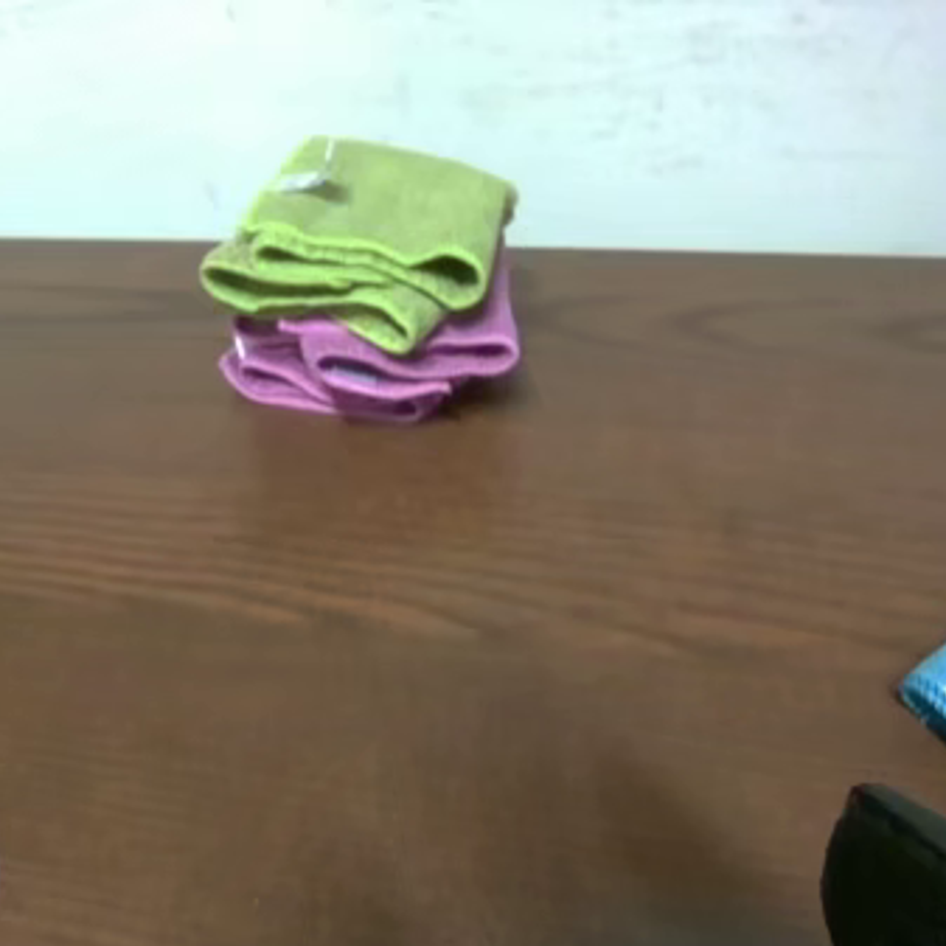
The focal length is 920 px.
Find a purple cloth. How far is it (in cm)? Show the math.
Location: (301, 366)
Opposite edges: (237, 389), (516, 327)
Size in the image = √((516 - 237)² + (389 - 327)²) = 286 px
True size ≈ 13.9 cm
Depth = focal length · true size / size in the image = 920 · 13.9 / 286 = 44.7 cm
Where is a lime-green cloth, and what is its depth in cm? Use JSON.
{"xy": [366, 248], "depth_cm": 39.2}
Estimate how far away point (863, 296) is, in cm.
52.1
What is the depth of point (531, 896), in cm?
24.9
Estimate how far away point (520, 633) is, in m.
0.327
